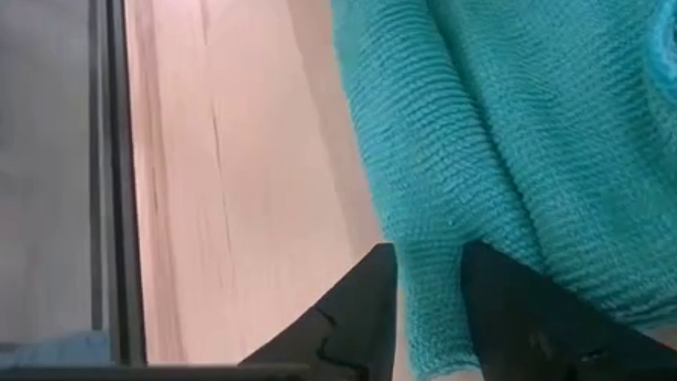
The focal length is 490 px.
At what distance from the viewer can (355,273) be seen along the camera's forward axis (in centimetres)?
8.8

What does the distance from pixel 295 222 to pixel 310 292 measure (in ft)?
0.063

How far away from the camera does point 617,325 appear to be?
65 mm

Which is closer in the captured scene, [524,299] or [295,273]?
[524,299]

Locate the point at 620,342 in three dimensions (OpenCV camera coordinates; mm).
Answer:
(36, 19, 60)

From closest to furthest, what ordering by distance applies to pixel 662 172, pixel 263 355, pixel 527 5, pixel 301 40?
pixel 263 355 → pixel 662 172 → pixel 527 5 → pixel 301 40

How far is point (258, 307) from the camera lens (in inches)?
5.33

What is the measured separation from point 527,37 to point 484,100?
18mm

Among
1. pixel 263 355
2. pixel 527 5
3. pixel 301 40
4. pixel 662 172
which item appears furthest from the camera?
pixel 301 40

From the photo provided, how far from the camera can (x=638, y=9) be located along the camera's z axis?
0.096m

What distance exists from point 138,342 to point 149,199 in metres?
0.047

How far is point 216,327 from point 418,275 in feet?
0.215

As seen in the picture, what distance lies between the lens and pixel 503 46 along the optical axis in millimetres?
115

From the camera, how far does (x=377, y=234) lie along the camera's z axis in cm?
11.9

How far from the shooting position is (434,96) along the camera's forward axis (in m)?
0.112

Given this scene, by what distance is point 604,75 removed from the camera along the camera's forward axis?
3.88 inches

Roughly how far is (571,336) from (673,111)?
0.052m

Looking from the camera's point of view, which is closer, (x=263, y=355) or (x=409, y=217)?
(x=263, y=355)

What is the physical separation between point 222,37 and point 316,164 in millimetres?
72

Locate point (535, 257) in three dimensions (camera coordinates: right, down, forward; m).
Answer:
(0.040, 0.014, 0.098)

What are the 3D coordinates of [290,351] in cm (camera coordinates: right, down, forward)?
(-0.6, 2.0, 6.2)

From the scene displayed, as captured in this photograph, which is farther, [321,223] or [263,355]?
[321,223]

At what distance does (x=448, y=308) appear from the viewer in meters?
0.104
